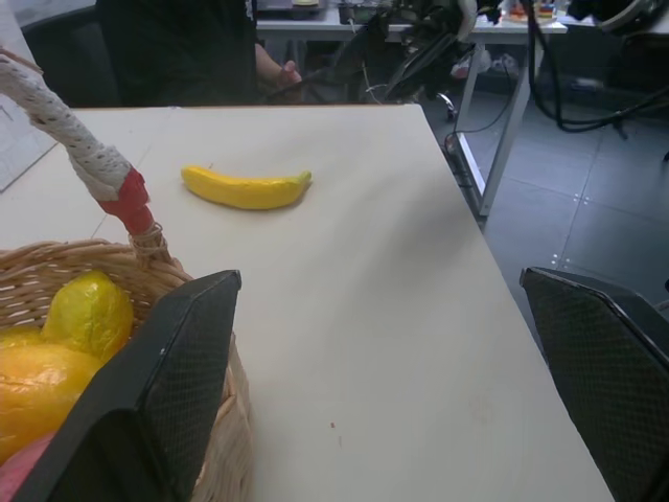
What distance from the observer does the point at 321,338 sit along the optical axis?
1.065ft

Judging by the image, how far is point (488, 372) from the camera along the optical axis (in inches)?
11.90

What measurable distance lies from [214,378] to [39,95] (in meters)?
0.146

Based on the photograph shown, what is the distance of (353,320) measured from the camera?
339mm

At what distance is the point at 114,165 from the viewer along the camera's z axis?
0.617 ft

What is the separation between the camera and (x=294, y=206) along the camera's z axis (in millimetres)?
466

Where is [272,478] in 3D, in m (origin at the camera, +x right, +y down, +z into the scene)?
(-0.037, 0.135, 0.244)

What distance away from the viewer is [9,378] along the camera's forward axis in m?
0.200

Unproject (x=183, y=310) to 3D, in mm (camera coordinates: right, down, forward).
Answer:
(-27, 10, 73)

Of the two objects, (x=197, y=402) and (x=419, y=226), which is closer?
(x=197, y=402)

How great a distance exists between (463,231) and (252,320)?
0.236m

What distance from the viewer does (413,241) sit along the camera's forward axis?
419mm

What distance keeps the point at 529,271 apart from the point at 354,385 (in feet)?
0.707

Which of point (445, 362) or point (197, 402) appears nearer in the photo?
point (197, 402)

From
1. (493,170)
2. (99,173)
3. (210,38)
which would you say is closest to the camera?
(99,173)

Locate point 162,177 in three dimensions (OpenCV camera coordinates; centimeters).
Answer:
(-21.6, -9.4, 51.5)

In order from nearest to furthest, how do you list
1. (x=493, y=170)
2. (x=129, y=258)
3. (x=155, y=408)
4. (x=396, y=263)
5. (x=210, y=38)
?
1. (x=155, y=408)
2. (x=129, y=258)
3. (x=396, y=263)
4. (x=210, y=38)
5. (x=493, y=170)

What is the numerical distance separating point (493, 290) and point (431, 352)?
9.5 centimetres

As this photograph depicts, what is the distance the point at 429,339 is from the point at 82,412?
293 millimetres

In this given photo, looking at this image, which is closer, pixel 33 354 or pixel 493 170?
pixel 33 354

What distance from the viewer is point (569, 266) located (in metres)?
1.348

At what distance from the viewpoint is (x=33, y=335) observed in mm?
255

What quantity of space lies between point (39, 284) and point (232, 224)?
200mm
